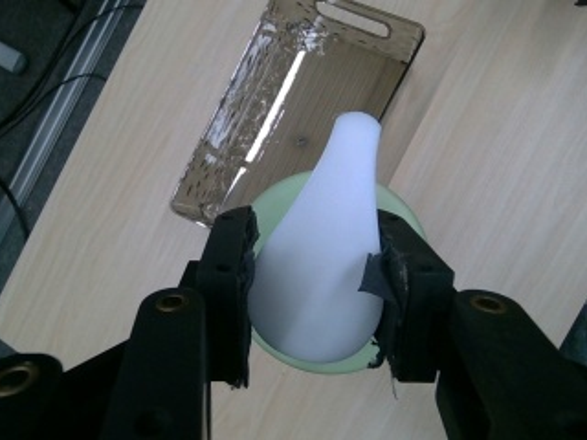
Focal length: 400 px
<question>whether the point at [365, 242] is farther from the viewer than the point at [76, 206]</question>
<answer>No.</answer>
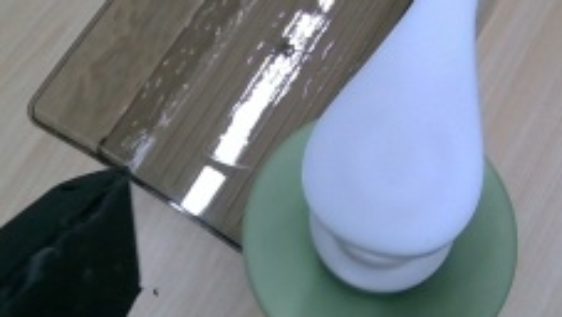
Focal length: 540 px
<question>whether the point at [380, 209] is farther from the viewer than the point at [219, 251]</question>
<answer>No.</answer>
